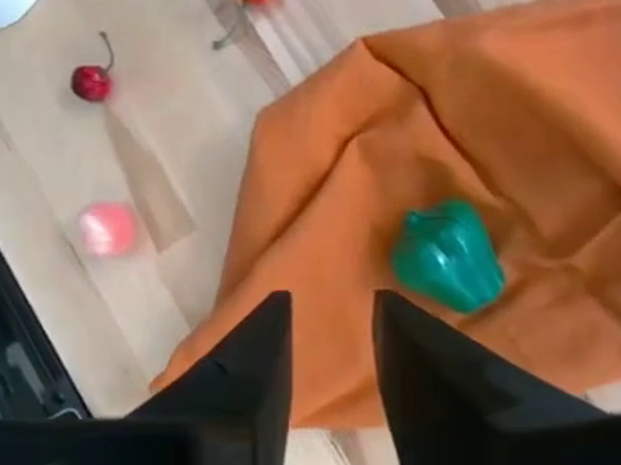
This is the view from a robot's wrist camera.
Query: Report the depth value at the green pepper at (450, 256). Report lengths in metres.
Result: Somewhere near 0.242 metres.
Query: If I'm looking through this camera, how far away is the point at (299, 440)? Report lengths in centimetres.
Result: It's 30.5 centimetres away.
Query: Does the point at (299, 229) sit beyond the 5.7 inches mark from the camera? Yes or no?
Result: yes
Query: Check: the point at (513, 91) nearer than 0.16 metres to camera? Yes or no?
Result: no
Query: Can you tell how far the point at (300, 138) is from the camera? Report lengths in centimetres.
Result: About 26.2 centimetres from the camera.
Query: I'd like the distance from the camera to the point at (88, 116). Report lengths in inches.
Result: It's about 12.6 inches away.
